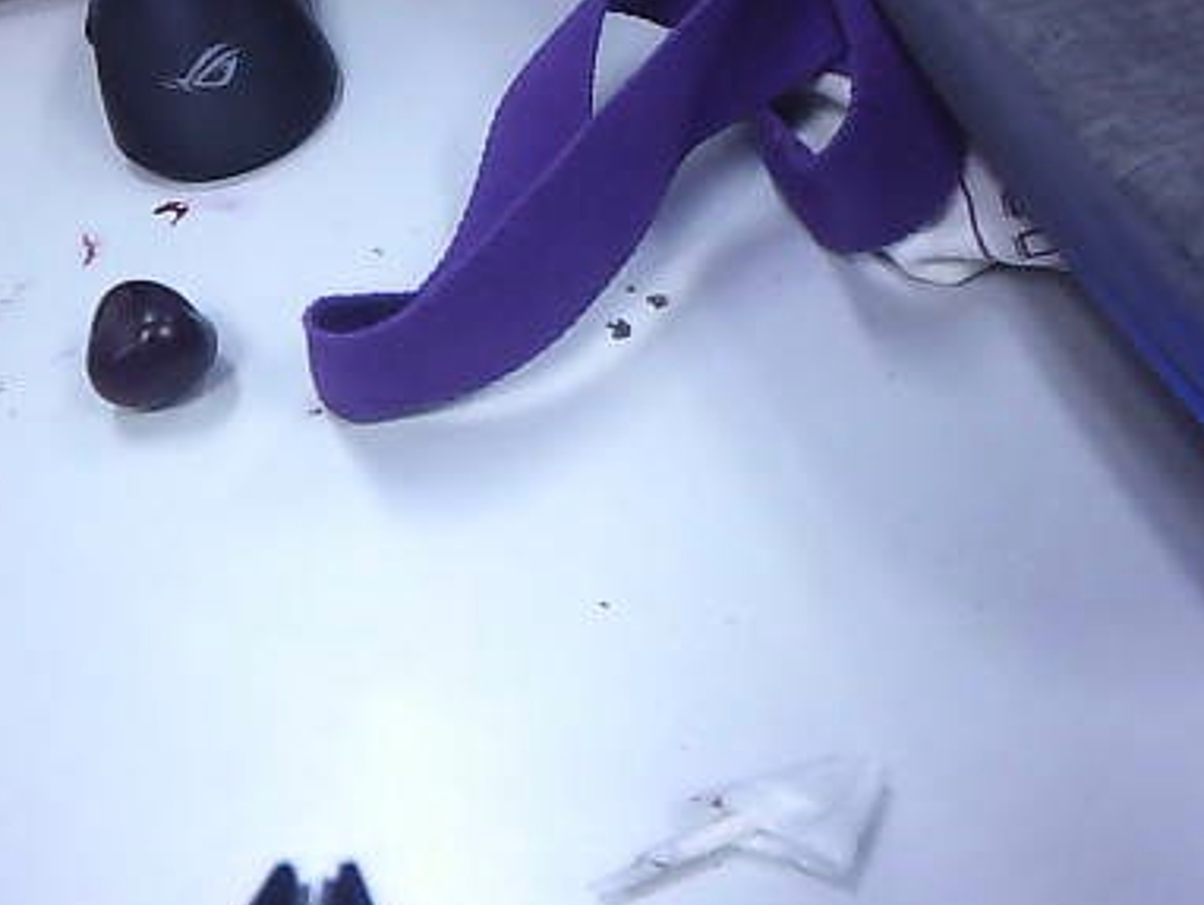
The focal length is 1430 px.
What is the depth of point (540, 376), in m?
0.31
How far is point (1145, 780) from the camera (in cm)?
21.6
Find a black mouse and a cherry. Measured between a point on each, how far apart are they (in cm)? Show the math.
Black mouse: at (212, 45), depth: about 39.7 cm
Cherry: at (149, 345), depth: about 31.2 cm
Offset in the image plane: about 8.1 cm
Depth offset = 39.7 - 31.2 = 8.5 cm
Straight-line distance = sqrt(offset in the image plane^2 + depth offset^2) = sqrt(8.1^2 + 8.5^2) = 11.7 cm
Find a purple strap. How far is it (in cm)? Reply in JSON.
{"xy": [587, 197], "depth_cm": 29.5}
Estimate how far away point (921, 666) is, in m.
0.24
